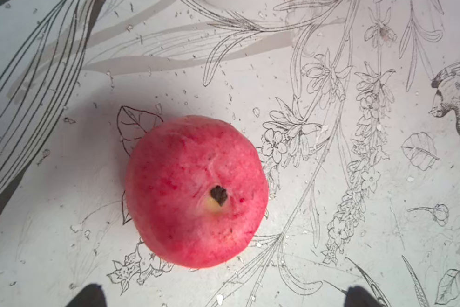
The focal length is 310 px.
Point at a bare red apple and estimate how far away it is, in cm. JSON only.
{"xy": [196, 191], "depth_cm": 13.5}
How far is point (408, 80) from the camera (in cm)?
29.1
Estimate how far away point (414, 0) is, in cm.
30.4
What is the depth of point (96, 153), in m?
0.184
